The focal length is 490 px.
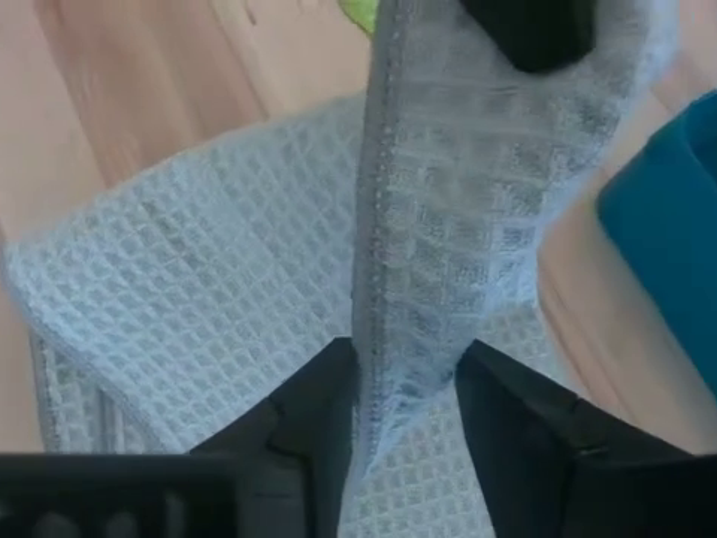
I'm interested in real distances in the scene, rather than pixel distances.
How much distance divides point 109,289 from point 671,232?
226mm

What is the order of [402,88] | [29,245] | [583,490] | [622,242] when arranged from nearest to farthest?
[583,490]
[402,88]
[29,245]
[622,242]

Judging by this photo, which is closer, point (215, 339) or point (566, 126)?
point (566, 126)

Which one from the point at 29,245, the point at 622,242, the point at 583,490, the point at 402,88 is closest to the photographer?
the point at 583,490

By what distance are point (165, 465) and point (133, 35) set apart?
24.9cm

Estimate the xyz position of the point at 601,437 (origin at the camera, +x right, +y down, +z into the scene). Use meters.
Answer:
(0.031, 0.022, 0.062)

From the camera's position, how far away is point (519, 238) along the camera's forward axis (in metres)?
0.087

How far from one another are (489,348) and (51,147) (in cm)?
20.5

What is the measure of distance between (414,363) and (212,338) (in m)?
0.111

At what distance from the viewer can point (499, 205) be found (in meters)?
0.084

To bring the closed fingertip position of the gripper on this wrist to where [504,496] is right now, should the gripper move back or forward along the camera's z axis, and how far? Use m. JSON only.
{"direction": "back", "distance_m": 0.029}

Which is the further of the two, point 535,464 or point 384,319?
point 384,319

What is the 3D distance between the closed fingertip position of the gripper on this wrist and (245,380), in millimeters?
97

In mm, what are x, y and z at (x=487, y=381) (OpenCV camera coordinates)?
(23, 20, 86)

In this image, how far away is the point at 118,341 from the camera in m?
0.180

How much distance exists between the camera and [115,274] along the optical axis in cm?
18.3

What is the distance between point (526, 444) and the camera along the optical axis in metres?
0.071

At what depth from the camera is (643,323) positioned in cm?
23.0

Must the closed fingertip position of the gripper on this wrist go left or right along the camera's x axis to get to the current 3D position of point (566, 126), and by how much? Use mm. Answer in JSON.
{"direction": "right", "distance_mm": 22}

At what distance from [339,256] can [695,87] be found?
237mm

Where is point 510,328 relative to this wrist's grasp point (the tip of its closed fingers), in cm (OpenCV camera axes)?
(5.6, 0.7, 10.5)

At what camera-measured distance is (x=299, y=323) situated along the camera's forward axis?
194 mm

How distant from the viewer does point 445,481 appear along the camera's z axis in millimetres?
195

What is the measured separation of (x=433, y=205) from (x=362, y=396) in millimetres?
44

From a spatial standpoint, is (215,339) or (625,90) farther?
(215,339)

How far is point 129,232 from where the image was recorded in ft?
0.614

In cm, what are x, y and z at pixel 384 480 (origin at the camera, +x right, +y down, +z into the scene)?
(1.0, 8.3, 19.0)
